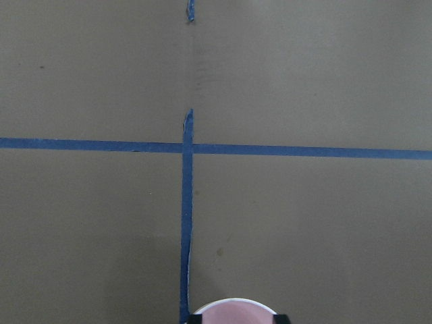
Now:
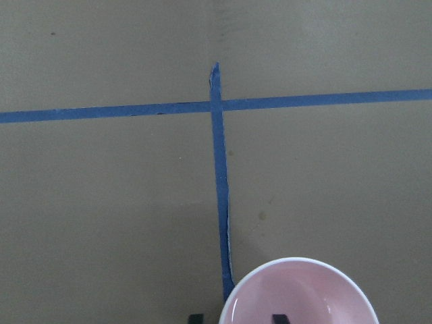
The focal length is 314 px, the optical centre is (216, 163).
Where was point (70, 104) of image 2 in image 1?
[52, 135]
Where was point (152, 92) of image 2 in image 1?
[131, 131]
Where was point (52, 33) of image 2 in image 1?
[42, 66]
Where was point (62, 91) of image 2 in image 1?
[46, 122]
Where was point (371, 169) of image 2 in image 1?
[318, 216]
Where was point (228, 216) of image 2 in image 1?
[189, 250]
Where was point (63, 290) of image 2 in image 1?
[28, 312]
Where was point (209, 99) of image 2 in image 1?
[182, 141]
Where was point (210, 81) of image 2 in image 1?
[184, 125]
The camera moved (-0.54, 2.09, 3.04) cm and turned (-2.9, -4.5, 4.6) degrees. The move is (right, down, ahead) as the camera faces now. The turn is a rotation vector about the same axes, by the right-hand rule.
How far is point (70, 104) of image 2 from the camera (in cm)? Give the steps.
In image 1: (52, 135)
Lens distortion: small
With the camera's turn undone = (52, 135) rotated by (2.9, 4.5, -4.6) degrees = (79, 132)
Shift in y = 132 - 104 = 28 px
Pixels from centre = 132 - 163 = -31 px
Depth = (focal length × move down - pixels from centre × move ahead) / shift = (314 × 2.09 - (-31) × 3.04) / 28 = (656.26 - (-94.24)) / 28 = 750.5 / 28 = 26.8 cm
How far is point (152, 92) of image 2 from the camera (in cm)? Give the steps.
In image 1: (131, 131)
Lens distortion: small
With the camera's turn undone = (131, 131) rotated by (2.9, 4.5, -4.6) degrees = (154, 121)
Shift in y = 121 - 92 = 29 px
Pixels from centre = 121 - 163 = -42 px
Depth = (focal length × move down - pixels from centre × move ahead) / shift = (314 × 2.09 - (-42) × 3.04) / 29 = (656.26 - (-127.68)) / 29 = 783.94 / 29 = 27.0 cm
